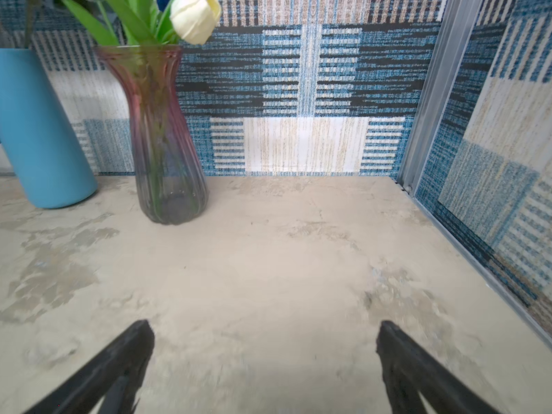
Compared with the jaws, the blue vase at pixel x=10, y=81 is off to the left.
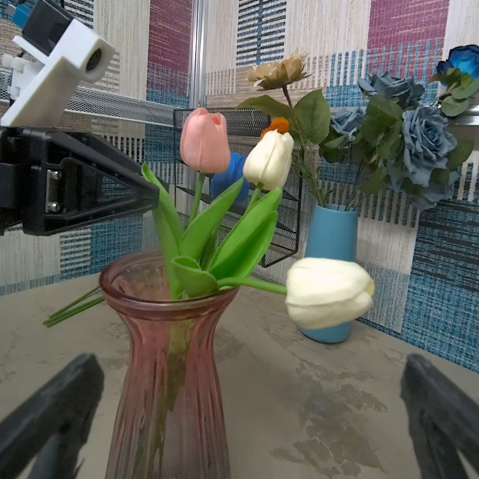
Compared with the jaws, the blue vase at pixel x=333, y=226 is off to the right.
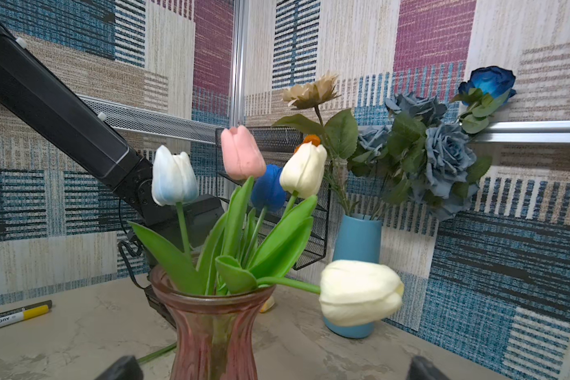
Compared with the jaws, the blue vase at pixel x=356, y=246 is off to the right.
